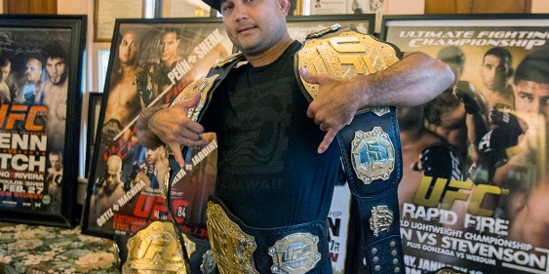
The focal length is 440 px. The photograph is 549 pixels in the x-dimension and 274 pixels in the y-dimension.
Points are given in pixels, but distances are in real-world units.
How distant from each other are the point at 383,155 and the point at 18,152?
6.67 feet

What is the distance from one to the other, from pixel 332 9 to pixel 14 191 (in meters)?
1.80

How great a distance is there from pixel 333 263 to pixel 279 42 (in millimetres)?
928

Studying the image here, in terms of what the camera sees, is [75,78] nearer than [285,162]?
No

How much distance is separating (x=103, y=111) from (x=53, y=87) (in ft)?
1.13

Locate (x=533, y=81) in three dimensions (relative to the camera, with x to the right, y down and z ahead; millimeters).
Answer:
(822, -176, 1411)

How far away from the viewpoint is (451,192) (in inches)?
59.2

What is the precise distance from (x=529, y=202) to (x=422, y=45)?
0.62 meters

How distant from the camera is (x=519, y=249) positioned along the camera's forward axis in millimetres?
1400

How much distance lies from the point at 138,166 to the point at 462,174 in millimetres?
1381

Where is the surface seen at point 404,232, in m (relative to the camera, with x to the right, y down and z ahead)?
(0.46, 0.34, 1.57)

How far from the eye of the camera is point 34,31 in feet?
7.42

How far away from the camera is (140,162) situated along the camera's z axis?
205 centimetres

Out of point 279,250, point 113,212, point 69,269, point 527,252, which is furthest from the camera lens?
point 113,212

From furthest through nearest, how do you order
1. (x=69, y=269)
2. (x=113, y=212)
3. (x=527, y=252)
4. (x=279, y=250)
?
(x=113, y=212), (x=69, y=269), (x=527, y=252), (x=279, y=250)

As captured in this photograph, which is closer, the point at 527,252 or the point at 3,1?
the point at 527,252

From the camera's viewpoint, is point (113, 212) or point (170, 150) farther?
point (113, 212)

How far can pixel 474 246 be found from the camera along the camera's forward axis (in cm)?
146

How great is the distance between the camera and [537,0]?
1505 mm

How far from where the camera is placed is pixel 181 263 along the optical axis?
172 cm

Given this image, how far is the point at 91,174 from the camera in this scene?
212 cm

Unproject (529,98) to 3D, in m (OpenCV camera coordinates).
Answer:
(0.81, -0.12, 1.41)

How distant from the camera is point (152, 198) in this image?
2018 millimetres
